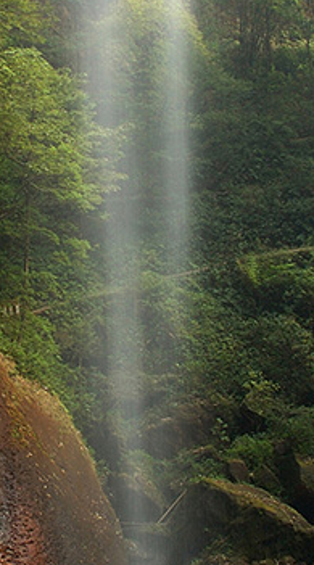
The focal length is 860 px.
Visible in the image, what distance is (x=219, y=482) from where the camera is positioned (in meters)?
13.6

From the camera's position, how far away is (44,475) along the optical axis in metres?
11.9

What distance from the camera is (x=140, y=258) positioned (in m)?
20.8

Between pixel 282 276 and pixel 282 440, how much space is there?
16.9 ft

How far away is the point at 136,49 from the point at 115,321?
9557mm

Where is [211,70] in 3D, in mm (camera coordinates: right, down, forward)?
(1627, -6173, 26175)

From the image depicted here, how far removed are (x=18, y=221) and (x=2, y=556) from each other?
314 inches

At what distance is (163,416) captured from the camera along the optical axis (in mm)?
16639

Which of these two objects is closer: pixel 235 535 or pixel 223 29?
pixel 235 535

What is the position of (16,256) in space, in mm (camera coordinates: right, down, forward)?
(-2899, -506, 18288)

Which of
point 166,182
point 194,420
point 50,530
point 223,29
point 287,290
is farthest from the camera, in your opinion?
point 223,29

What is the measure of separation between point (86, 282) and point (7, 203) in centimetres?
351

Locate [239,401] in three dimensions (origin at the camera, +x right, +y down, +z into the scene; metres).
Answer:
(1.67, 2.42, 17.39)

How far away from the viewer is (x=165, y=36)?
25.3 metres

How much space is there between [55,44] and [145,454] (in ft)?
43.8

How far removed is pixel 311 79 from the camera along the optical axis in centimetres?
2768

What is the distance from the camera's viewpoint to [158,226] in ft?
73.4

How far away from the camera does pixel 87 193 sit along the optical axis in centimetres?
1678

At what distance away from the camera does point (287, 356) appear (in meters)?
18.3

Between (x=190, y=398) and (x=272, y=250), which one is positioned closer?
(x=190, y=398)

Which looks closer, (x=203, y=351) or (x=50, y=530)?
(x=50, y=530)

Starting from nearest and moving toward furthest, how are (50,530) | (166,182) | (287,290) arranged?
1. (50,530)
2. (287,290)
3. (166,182)

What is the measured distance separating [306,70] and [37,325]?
53.1ft
